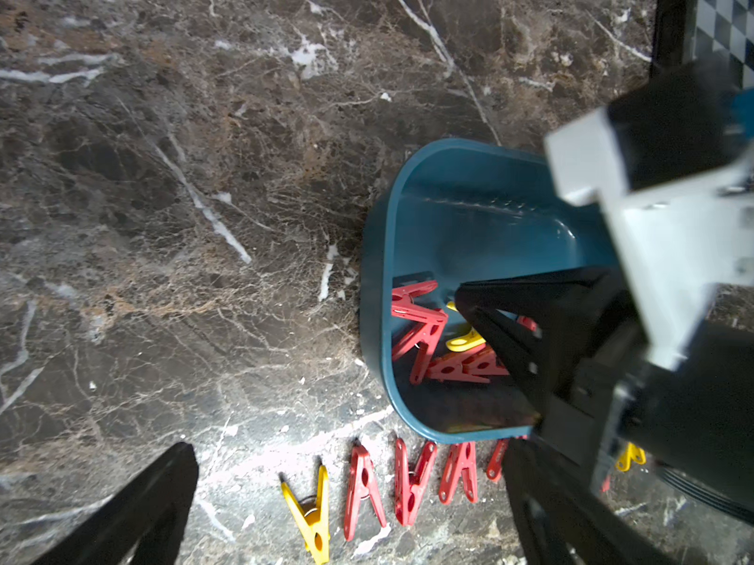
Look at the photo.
(1) In the wrist-mounted camera's frame, is an up or a down shift needed to point at the yellow clothespin seen at x=311, y=520?
Solution: Down.
(2) Moving forward 1.2 inches along where it's aimed, does the hand stay short of the yellow clothespin seen at x=311, y=520? Reply YES or NO.
Solution: YES.
(3) How far left or right should I steer the arm to line up with the yellow clothespin seen at x=311, y=520?
Solution: Left: 0.9 inches.
(4) What vertical correction in the tool frame aligns the tool tip with the red clothespin seen at x=408, y=491?
Solution: Down: 5.8 inches.
(5) Q: lateral offset of the red clothespin seen at x=408, y=491 from the end effector's fingertips.
Solution: Right: 1.8 inches.
